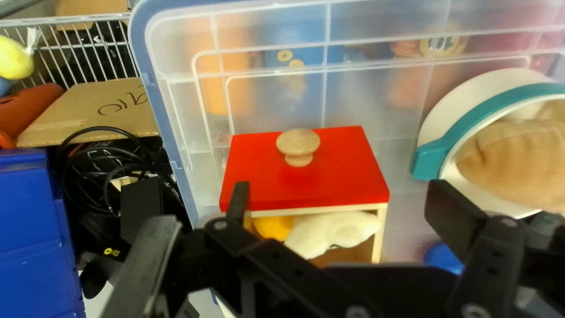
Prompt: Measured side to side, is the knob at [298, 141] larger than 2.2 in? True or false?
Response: False.

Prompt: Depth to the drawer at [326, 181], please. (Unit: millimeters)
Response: 228 mm.

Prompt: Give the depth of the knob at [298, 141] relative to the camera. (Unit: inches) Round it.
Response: 9 in.

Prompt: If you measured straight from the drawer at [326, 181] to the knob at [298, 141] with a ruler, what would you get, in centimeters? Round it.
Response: 4 cm.

